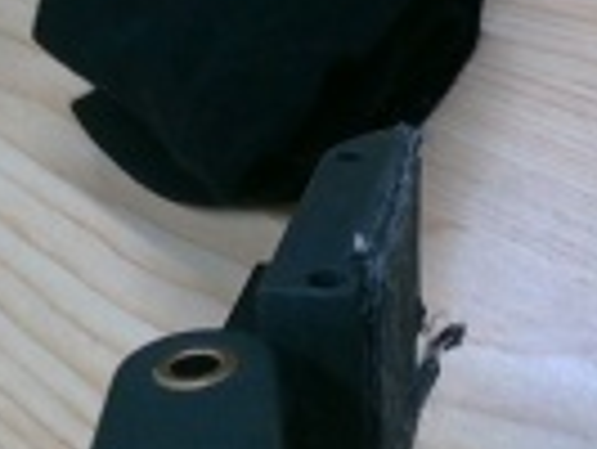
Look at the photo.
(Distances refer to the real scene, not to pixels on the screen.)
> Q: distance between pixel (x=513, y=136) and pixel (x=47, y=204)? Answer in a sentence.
A string stretched from pixel (x=513, y=136) to pixel (x=47, y=204) would measure 4.3 in.
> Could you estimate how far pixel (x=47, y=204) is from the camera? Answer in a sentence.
The camera sees pixel (x=47, y=204) at a depth of 9.5 in.
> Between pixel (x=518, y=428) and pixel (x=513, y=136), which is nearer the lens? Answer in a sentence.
Of pixel (x=513, y=136) and pixel (x=518, y=428), the lower depth value goes to pixel (x=518, y=428).
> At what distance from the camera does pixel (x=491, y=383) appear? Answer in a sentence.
From the viewpoint of this photo, pixel (x=491, y=383) is 6.7 in away.
